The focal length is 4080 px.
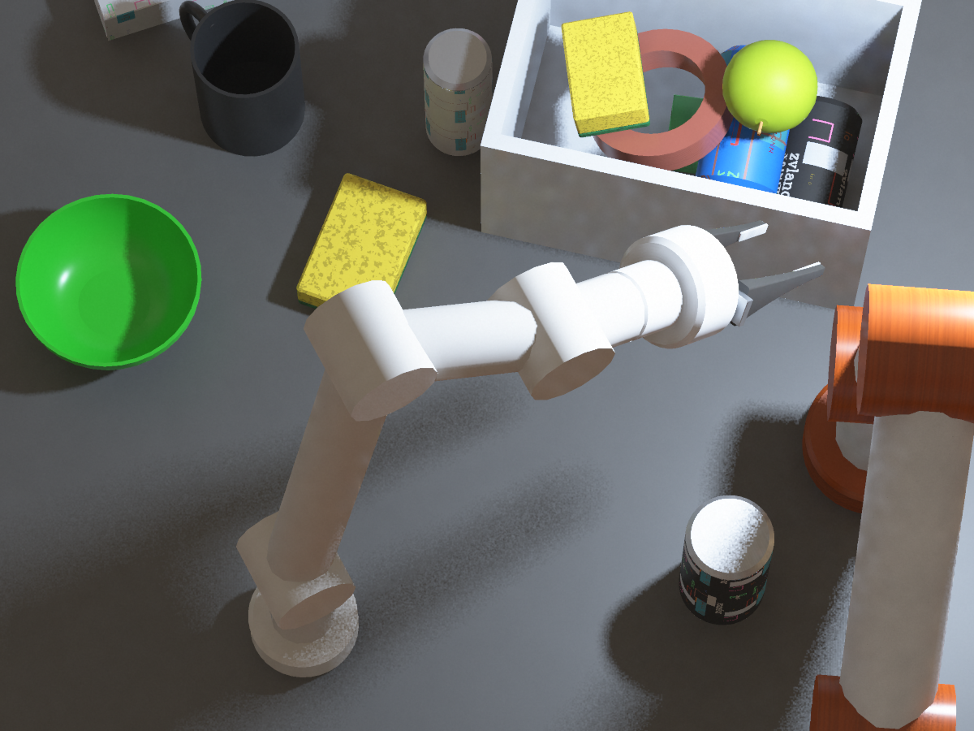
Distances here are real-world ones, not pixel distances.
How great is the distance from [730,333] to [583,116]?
22.3cm

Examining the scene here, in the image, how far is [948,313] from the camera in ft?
8.587

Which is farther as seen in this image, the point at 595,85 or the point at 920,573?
the point at 595,85

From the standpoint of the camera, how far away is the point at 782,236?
3.099 meters

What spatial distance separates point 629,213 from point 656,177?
7.0cm

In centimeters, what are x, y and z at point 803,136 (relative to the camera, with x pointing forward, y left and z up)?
(318.5, -24.8, 17.9)

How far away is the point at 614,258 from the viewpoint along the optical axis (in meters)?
3.219

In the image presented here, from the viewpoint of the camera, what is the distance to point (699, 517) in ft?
9.908

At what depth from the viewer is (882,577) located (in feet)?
8.788

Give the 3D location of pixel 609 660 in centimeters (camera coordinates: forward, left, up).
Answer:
(310.8, -9.3, -22.5)

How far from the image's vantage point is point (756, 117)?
10.135 feet

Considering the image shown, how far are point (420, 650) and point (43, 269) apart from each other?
16.76 inches

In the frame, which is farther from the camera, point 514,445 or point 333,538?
point 514,445

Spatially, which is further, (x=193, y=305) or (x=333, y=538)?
(x=193, y=305)

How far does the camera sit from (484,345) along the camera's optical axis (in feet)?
8.752

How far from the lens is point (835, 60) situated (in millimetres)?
3230

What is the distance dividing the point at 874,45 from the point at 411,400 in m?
0.681
